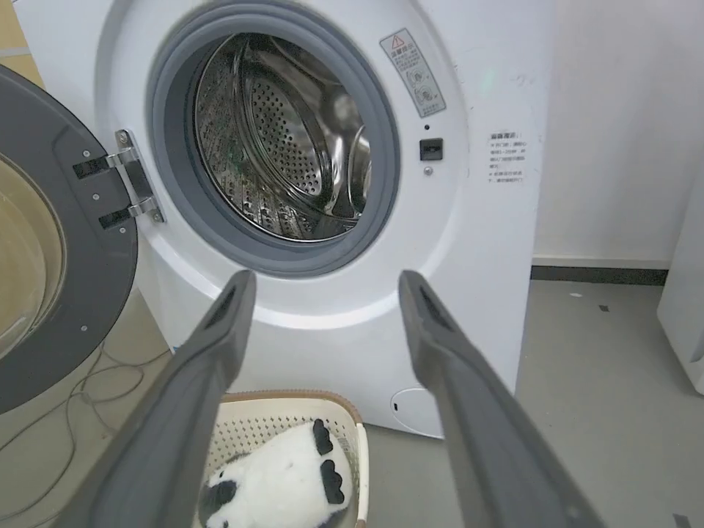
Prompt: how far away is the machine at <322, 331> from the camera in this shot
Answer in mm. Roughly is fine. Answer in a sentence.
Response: The machine at <322, 331> lies at roughly 527 millimeters from the camera.

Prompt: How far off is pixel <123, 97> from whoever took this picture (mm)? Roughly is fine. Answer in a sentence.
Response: In camera coordinates, pixel <123, 97> has a depth of 442 millimeters.

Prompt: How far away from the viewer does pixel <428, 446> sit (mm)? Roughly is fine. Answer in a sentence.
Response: Along the camera's viewing axis, pixel <428, 446> is 606 millimeters out.

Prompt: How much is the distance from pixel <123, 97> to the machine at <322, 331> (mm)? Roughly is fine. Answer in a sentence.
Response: distance from pixel <123, 97> to the machine at <322, 331> is roughly 416 millimeters

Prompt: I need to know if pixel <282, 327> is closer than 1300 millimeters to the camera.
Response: yes

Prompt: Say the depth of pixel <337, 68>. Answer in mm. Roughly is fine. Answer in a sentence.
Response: Pixel <337, 68> has a depth from the camera of 348 millimeters.

